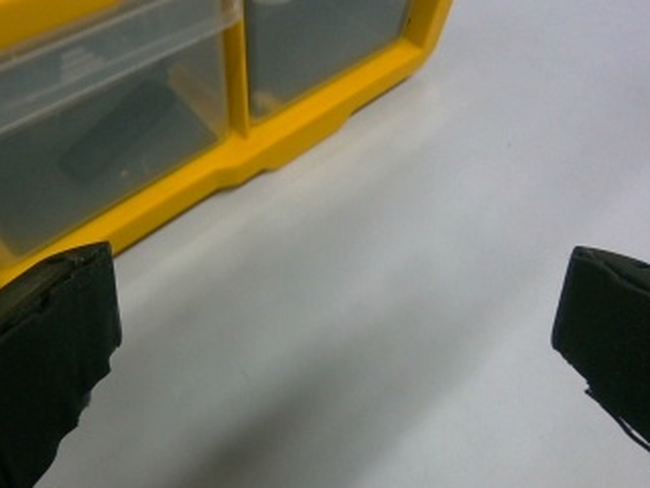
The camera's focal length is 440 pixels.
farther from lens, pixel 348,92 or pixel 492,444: Pixel 348,92.
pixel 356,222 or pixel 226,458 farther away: Pixel 356,222.
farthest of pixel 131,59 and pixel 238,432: Pixel 238,432.
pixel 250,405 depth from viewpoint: 172 millimeters.
